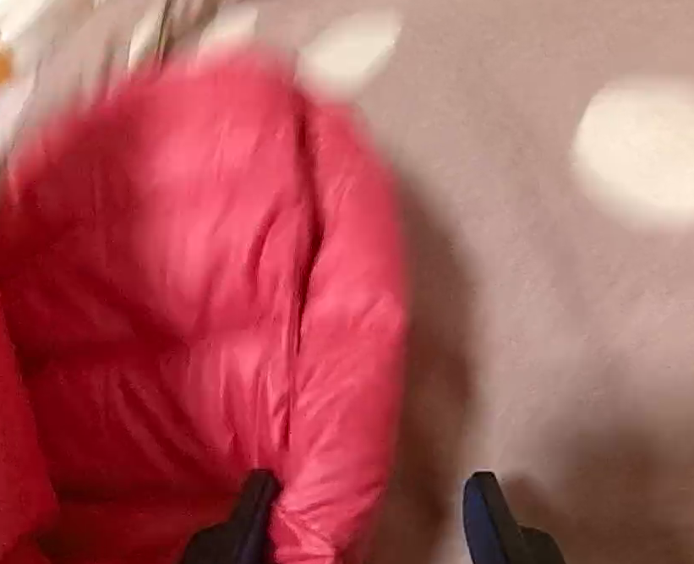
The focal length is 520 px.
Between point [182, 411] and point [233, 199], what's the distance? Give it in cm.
approximately 6.1 cm
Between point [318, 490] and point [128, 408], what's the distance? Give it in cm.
approximately 7.2 cm
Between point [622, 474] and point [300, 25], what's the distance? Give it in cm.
approximately 34.3 cm
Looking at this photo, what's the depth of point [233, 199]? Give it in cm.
approximately 14.5 cm
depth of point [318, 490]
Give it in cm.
approximately 9.9 cm
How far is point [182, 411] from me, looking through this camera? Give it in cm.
approximately 14.1 cm
